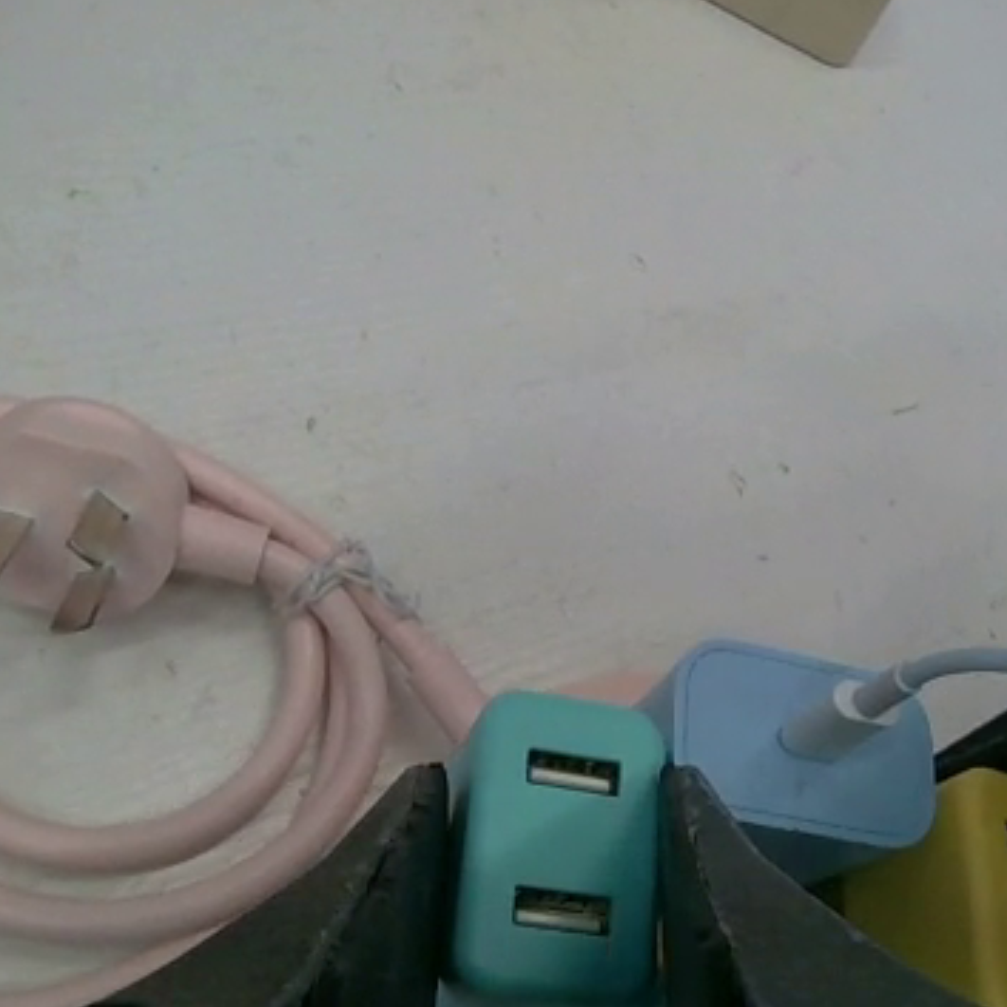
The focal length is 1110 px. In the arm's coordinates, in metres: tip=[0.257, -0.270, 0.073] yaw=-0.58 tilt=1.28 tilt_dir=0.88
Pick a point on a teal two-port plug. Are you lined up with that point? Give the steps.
Teal two-port plug: pixel (558, 837)
Spot straight below the gripper: (563, 795)
Error right in the picture ≈ -0.003 m
Error up in the picture ≈ -0.008 m
Picture right, in the arm's axes = (cos(yaw), sin(yaw)) = (cos(-0.58), sin(-0.58)) = (0.836, -0.548)
Picture up, in the arm's axes = (-sin(yaw), cos(yaw)) = (0.548, 0.836)
Move = error right × picture right + error up × picture up = -0.003 × (0.836, -0.548) + (-0.008) × (0.548, 0.836) = (-0.007, -0.005) m
Goal = tip + move = (0.257, -0.270) + (-0.007, -0.005) = (0.250, -0.275) m
Length of the move = √((-0.007)² + (-0.005)²) = 0.009 m
Lined up (within 0.02 m)? 0.009 < 0.02, so yes
